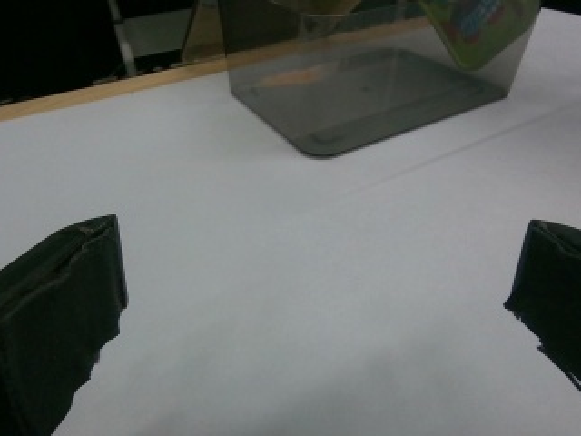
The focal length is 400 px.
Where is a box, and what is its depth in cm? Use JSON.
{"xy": [349, 75], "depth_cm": 26.0}
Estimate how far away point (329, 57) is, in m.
0.25
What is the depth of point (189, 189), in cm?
27.1
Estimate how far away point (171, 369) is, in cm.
17.2
